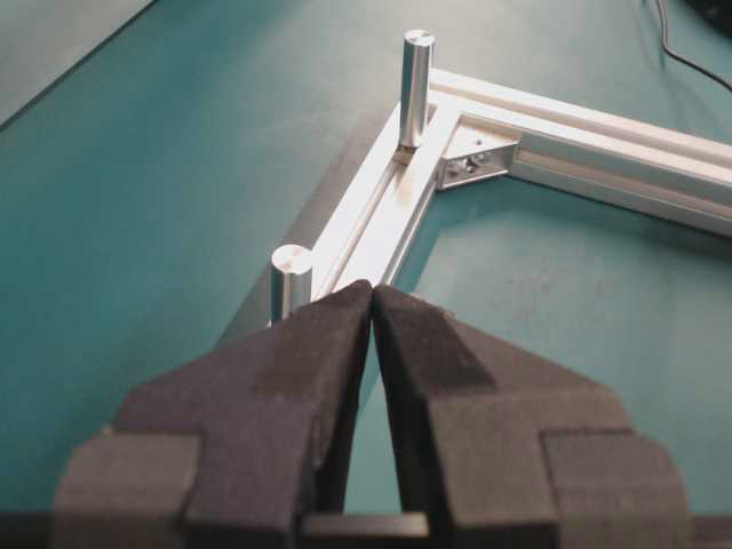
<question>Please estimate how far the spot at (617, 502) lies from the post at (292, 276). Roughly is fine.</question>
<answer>Roughly 15 cm.</answer>
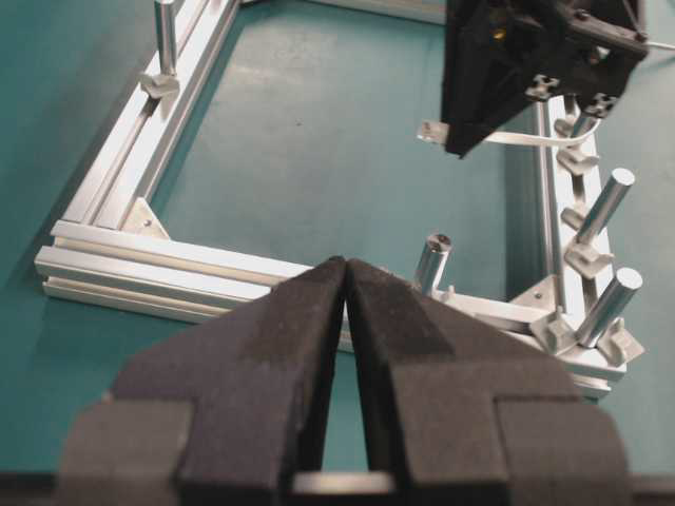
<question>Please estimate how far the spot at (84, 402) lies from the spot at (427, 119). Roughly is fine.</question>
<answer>Roughly 31 cm.</answer>
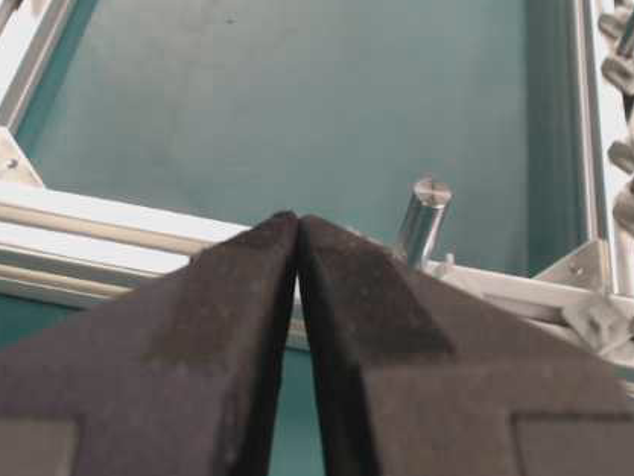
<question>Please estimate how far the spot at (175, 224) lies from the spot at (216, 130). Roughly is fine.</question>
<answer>Roughly 8 cm.</answer>
